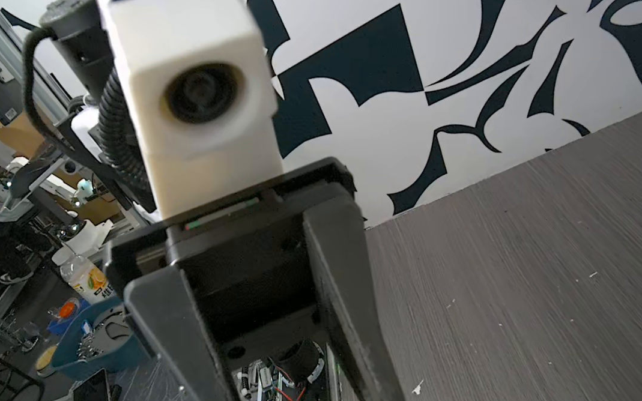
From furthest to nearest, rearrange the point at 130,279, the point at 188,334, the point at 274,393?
1. the point at 274,393
2. the point at 130,279
3. the point at 188,334

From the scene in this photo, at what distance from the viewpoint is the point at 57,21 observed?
0.512 ft

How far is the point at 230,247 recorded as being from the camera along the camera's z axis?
0.14 meters

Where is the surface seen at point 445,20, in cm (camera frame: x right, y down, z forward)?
(18.2, -24.9, 66.0)

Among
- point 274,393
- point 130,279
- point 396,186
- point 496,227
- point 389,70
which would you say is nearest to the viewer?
point 130,279

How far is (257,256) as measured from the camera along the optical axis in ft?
0.48

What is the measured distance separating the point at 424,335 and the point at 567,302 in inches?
6.58

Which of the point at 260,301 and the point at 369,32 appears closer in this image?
the point at 260,301

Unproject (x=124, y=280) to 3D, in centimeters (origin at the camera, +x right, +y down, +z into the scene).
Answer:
(-7.5, 2.9, 14.5)

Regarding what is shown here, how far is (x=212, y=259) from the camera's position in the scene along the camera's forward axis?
0.14m

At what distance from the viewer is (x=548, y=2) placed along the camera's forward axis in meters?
0.66

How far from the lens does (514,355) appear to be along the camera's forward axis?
1.541ft

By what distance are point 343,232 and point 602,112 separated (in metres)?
0.79

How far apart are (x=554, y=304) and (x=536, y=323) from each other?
3.3cm

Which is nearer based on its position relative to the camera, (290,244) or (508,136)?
(290,244)

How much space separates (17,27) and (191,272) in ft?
2.21

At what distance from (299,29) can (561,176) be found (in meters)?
0.45

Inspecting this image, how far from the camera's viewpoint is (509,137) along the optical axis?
76.5cm

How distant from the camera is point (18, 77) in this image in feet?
2.03

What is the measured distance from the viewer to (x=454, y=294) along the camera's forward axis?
0.57 metres

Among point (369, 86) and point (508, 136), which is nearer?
point (369, 86)

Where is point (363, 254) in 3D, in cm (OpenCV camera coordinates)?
(1.3, 1.7, 13.2)

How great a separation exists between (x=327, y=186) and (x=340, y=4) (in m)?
0.55
